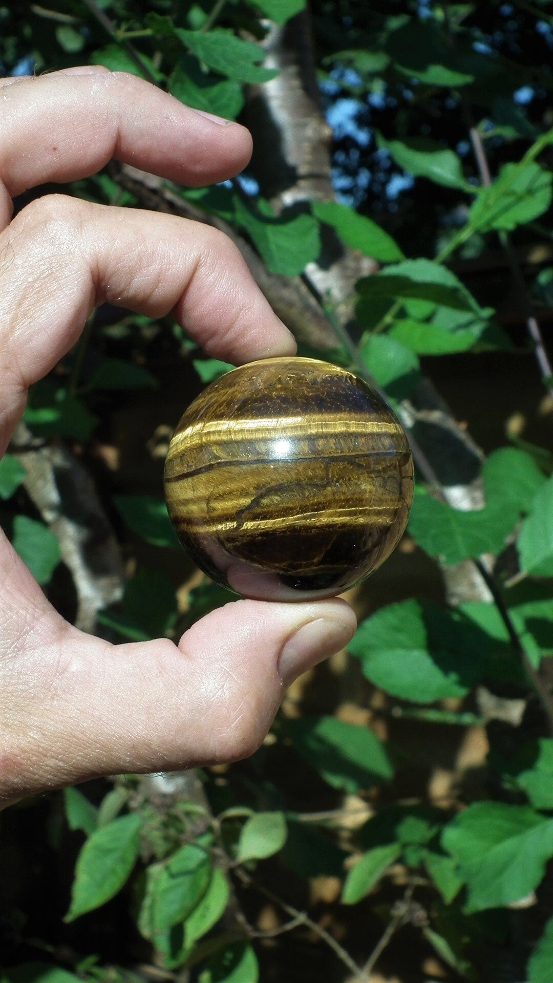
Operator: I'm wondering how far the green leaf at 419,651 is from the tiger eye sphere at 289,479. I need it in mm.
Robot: 139 mm.
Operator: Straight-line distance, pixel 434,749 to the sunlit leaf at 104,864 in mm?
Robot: 175 mm.
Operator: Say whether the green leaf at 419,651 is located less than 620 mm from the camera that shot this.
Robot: Yes.
